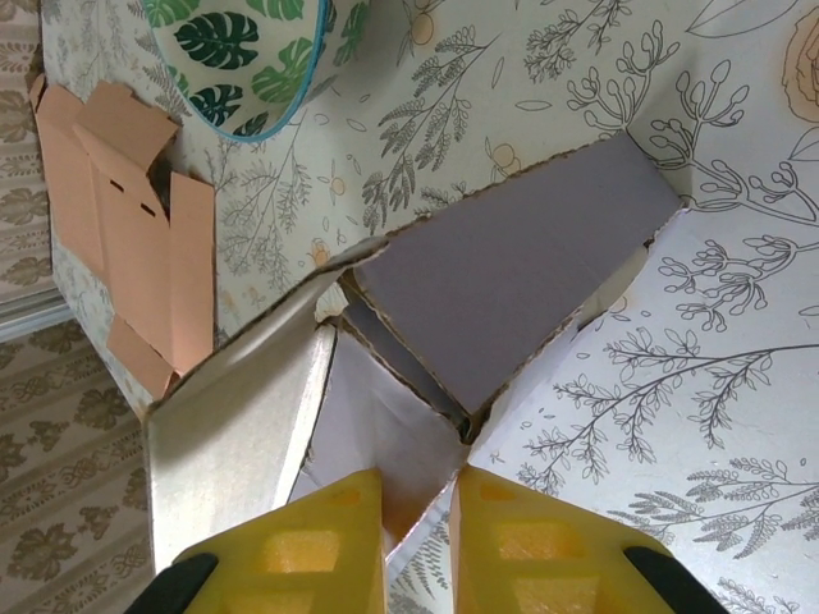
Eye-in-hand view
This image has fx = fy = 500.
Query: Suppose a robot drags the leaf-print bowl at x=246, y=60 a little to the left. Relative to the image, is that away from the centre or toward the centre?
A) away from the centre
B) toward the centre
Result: A)
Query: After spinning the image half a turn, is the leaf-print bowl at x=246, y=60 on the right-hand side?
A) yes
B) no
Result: A)
